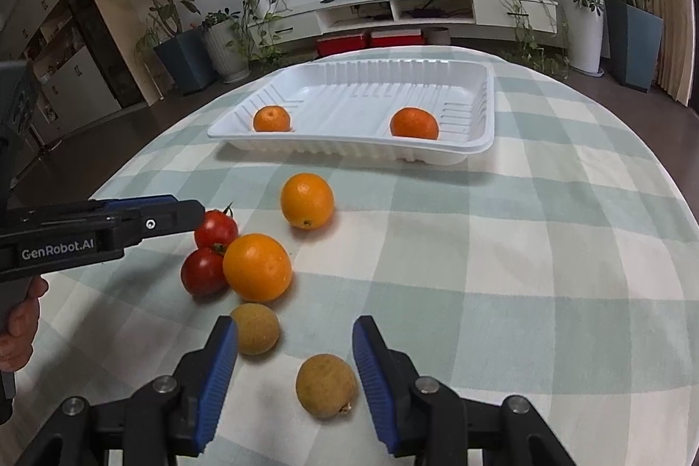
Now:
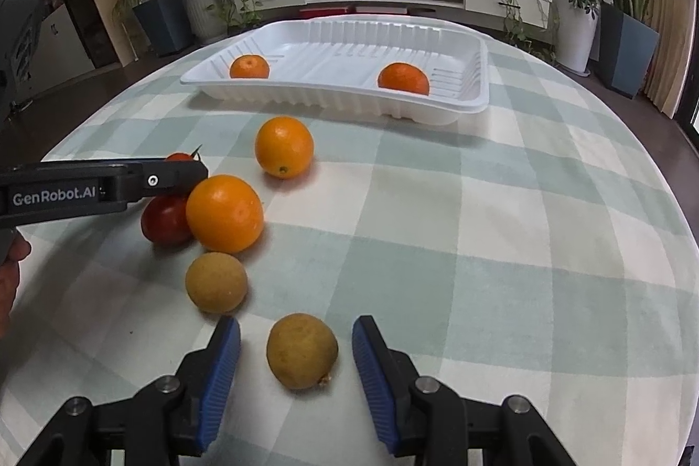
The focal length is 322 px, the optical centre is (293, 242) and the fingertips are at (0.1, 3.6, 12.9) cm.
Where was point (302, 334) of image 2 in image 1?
[325, 371]
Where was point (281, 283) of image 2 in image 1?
[309, 326]
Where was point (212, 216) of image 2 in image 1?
[246, 272]
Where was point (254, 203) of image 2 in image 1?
[282, 258]
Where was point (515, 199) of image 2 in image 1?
[521, 233]
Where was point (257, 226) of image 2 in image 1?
[286, 278]
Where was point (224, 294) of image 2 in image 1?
[259, 338]
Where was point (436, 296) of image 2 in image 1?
[445, 332]
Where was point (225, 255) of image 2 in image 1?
[259, 305]
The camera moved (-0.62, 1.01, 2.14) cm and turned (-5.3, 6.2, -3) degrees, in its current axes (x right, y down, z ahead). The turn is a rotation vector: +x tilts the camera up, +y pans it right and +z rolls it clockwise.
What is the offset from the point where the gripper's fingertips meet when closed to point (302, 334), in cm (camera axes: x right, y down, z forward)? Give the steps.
Match in image 1: (325, 371)
Lens distortion: small
With the camera's turn undone = (325, 371) rotated by (5.3, -6.2, 3) degrees = (284, 338)
Disparity in x = 284 - 302 = -18 px
Pixels from centre = 284 - 293 = -9 px
Depth = (focal length * move right - pixels from centre * move ahead) / disparity = (322 * (-0.62) - (-9) * 2.14) / (-18) = (-199.64 - (-19.26)) / (-18) = -180.38 / (-18) = 10.0 cm
Right of the camera = (x - centre x) * depth / focal length = (302 - 293) * 10.0 / 322 = 0.3 cm
Down from the camera = (y - centre y) * depth / focal length = (334 - 242) * 10.0 / 322 = 2.9 cm
Offset = (right, down, depth) - fingertips = (0.3, 2.9, 10.0) - (0.1, 3.6, 12.9) = (0.2, -0.7, -2.9) cm
If I closed now, would that point be between the fingertips? maybe
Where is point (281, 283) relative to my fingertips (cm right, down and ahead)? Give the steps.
Match in image 1: (309, 326)
Lens distortion: too large to triangulate
Depth by eye ≈ 14.7 cm
Right of the camera = (x - centre x) * depth / focal length = (281 - 293) * 14.7 / 322 = -0.5 cm
Down from the camera = (y - centre y) * depth / focal length = (283 - 242) * 14.7 / 322 = 1.9 cm
Offset = (right, down, depth) - fingertips = (-0.5, 1.9, 14.7) - (0.1, 3.6, 12.9) = (-0.6, -1.7, 1.8) cm
If I closed now, would that point be between the fingertips? no
